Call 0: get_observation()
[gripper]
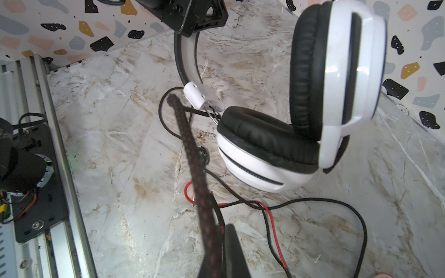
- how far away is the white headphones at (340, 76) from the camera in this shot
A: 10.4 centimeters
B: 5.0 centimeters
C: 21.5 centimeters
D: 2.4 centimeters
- A: 10.4 centimeters
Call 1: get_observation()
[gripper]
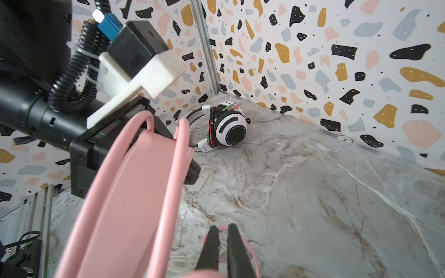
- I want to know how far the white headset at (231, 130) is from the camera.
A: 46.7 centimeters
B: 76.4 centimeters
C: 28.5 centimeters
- A: 46.7 centimeters
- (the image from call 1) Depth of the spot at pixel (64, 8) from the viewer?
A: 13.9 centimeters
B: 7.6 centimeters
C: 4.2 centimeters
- A: 13.9 centimeters
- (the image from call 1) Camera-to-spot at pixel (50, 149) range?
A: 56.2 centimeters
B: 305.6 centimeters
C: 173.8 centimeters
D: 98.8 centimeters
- A: 56.2 centimeters
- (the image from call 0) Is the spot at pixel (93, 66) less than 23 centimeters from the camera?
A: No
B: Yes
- A: No
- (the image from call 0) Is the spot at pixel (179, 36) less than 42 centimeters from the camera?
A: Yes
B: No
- A: Yes
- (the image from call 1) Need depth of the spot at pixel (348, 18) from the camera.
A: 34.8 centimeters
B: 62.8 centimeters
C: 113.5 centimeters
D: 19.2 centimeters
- A: 34.8 centimeters
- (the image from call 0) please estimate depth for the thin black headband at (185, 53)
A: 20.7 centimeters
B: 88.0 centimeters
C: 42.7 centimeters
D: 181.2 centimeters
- A: 20.7 centimeters
